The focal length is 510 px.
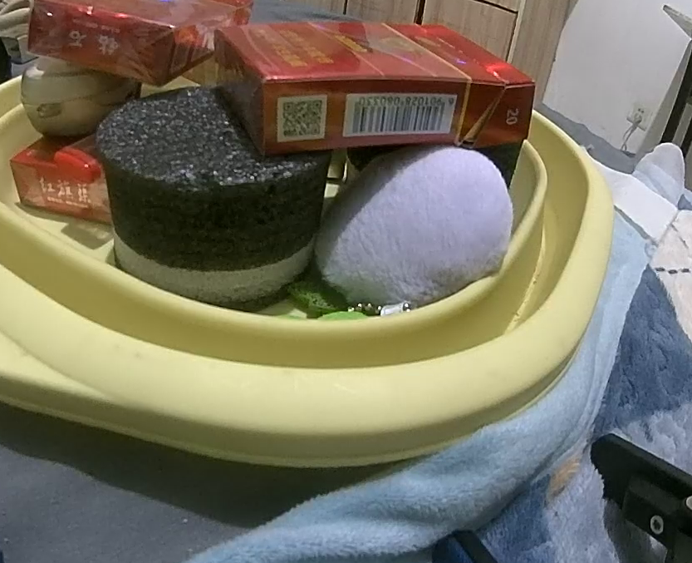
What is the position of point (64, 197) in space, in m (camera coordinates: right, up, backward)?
(-0.092, 0.032, -0.153)

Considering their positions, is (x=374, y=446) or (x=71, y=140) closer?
(x=374, y=446)

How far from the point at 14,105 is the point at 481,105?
0.180 m

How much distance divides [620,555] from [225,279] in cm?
12.9

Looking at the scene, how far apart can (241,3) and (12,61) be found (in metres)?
0.218

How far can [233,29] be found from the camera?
13.0cm

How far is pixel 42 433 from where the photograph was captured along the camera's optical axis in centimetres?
10.3

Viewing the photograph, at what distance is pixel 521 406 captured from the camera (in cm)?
11.4

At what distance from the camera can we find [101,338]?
0.090 meters

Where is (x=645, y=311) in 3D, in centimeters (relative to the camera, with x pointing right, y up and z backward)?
(12.2, -0.4, -18.1)

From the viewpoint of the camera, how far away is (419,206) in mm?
129

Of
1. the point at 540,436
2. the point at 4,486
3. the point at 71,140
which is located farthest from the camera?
the point at 71,140

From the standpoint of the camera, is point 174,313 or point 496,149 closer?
point 174,313

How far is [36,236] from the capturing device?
11.6 cm

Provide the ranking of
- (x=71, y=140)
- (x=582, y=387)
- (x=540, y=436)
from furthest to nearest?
(x=71, y=140), (x=582, y=387), (x=540, y=436)

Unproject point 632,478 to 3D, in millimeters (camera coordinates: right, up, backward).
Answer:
(83, -47, -118)

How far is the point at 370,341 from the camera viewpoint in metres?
0.114

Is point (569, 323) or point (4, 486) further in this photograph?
point (569, 323)

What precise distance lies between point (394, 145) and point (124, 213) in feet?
0.237

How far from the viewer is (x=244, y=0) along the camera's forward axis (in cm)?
18.5

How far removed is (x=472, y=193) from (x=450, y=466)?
0.223 feet

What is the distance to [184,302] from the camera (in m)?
0.106

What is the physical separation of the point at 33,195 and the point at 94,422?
0.354 feet
